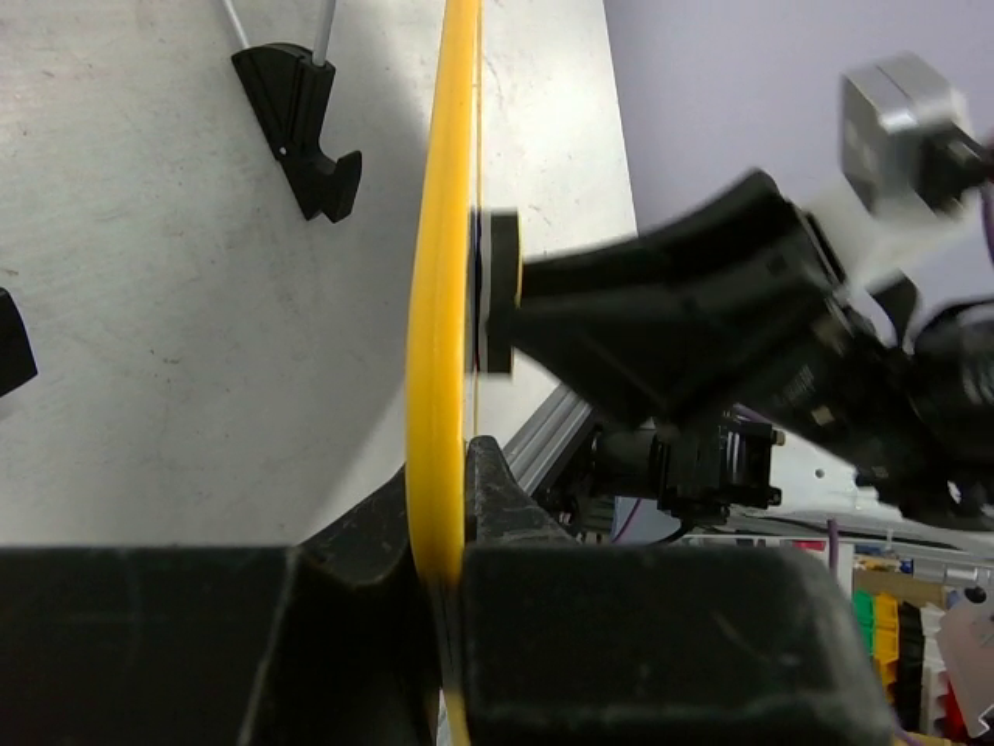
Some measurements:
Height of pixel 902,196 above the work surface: 22.9 cm
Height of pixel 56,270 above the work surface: 0.0 cm
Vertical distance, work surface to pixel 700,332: 16.6 cm
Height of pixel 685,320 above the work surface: 16.1 cm
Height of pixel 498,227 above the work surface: 9.1 cm
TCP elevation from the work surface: 13.4 cm
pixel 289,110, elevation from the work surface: 1.9 cm
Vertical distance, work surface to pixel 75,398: 0.0 cm
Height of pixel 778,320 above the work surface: 19.2 cm
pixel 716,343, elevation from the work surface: 17.0 cm
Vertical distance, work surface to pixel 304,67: 3.3 cm
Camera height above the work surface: 21.8 cm
